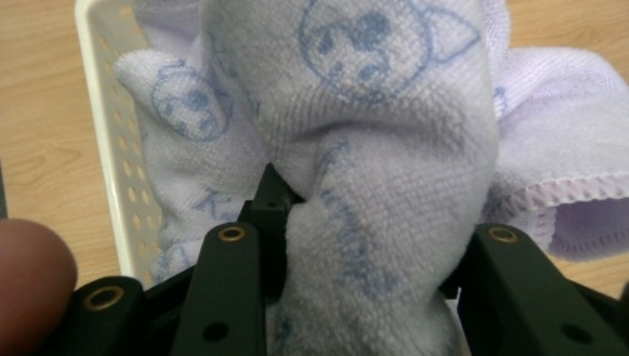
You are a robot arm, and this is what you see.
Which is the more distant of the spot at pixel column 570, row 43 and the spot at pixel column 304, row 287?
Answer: the spot at pixel column 570, row 43
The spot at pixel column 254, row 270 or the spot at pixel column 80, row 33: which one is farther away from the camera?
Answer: the spot at pixel column 80, row 33
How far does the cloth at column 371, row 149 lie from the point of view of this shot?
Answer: 0.066 m
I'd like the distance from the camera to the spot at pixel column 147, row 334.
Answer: 0.064 m
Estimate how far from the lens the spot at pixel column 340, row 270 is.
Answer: 0.065 m
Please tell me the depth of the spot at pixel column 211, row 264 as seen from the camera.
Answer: 0.064 m
